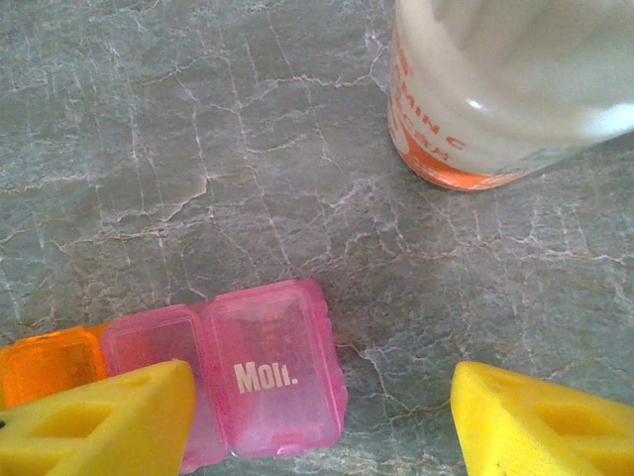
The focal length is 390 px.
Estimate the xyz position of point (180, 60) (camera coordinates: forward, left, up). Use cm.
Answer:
(12.0, 4.4, 5.4)

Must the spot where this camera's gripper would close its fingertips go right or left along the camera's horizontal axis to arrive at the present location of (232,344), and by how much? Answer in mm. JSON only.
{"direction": "left", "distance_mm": 22}

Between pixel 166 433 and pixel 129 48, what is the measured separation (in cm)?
11.3

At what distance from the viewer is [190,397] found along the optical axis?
0.301ft

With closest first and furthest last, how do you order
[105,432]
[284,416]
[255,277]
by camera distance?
1. [105,432]
2. [284,416]
3. [255,277]

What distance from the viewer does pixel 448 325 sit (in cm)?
10.8

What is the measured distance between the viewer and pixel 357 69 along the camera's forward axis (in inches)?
4.41

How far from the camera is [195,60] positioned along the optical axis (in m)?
0.119

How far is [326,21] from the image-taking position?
11.3 cm

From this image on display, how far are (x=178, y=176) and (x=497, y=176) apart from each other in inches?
3.55

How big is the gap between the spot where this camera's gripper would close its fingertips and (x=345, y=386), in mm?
16

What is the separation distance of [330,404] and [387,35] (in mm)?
101

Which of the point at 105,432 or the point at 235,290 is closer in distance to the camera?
the point at 105,432

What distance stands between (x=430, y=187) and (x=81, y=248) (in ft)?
0.363

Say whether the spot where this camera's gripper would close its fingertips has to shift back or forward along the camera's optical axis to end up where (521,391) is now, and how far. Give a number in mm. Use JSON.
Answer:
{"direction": "back", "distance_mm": 19}

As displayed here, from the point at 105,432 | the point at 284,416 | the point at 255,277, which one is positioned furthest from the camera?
the point at 255,277

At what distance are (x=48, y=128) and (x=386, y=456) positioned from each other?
0.484ft

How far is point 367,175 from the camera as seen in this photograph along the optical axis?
111mm

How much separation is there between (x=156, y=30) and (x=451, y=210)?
107mm

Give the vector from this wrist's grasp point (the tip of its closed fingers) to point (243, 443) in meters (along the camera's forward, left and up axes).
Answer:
(0.000, 0.019, -0.016)

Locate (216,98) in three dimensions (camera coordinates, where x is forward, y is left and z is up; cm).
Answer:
(11.8, 3.2, 4.2)

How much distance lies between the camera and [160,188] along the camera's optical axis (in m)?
0.120

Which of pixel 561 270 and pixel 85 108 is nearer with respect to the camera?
pixel 561 270

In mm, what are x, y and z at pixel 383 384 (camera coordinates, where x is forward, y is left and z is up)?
(110, -18, -43)

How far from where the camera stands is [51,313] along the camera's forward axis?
0.412 feet

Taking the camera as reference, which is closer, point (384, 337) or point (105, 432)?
point (105, 432)

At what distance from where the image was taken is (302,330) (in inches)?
3.65
